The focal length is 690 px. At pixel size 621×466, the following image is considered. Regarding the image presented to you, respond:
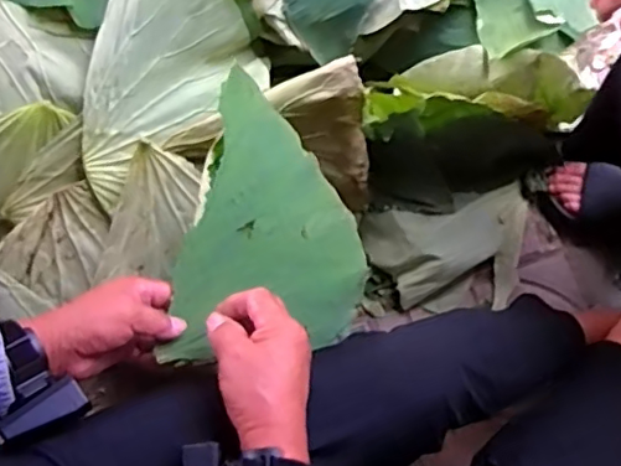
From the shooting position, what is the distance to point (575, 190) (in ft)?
3.268

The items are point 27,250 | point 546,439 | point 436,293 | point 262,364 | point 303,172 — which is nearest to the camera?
point 262,364

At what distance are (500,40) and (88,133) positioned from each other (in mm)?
522

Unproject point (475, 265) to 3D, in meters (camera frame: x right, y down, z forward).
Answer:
(0.230, 0.046, 0.974)

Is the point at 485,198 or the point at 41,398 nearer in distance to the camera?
the point at 41,398

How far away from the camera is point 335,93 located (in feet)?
2.752

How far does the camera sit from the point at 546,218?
3.394 feet

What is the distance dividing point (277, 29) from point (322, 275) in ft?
1.181

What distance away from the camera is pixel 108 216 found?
0.893 m

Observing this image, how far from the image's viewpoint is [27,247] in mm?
887

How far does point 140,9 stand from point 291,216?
0.346 metres

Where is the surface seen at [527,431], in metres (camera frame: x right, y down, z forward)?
(0.224, 0.206, 0.724)

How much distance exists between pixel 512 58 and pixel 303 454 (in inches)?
21.26

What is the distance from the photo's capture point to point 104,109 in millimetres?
882

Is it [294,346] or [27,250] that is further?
[27,250]

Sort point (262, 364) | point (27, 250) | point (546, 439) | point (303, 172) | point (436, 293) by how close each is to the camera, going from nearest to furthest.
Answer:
1. point (262, 364)
2. point (546, 439)
3. point (303, 172)
4. point (27, 250)
5. point (436, 293)

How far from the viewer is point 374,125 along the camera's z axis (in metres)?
0.851

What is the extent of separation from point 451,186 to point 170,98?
1.343ft

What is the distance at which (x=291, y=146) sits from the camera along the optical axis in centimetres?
78.5

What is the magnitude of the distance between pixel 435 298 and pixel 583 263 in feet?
0.747

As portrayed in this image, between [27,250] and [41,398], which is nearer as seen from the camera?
[41,398]

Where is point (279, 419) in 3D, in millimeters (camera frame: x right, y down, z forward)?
(-23, 138, 512)

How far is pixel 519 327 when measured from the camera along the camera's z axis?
2.540 feet
